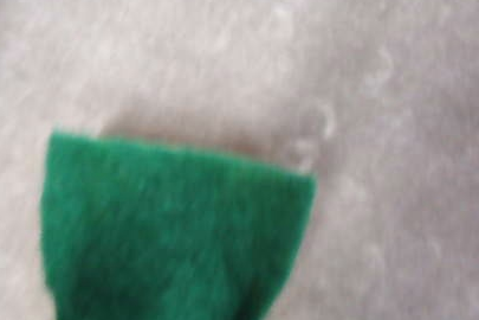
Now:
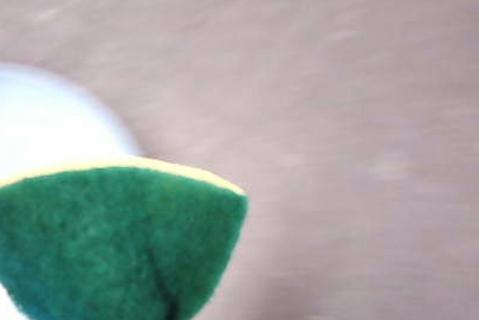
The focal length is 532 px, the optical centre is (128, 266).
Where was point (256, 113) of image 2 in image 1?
out of view
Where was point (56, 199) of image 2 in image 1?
moved
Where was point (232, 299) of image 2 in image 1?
[88, 126]
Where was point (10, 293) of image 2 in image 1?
moved
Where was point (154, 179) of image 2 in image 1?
moved
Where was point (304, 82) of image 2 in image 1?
out of view
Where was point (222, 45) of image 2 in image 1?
out of view
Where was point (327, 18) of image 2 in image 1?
out of view
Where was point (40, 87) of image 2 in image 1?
out of view
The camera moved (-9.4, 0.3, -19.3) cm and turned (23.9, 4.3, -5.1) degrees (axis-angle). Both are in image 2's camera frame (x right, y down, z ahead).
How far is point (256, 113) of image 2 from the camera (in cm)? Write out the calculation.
Same point in image 1: out of view, so can't triangulate
Depth by eye ≈ 42.8 cm
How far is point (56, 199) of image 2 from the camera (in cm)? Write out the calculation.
Same point in image 1: it moved, so can't triangulate
Depth by eye ≈ 12.4 cm
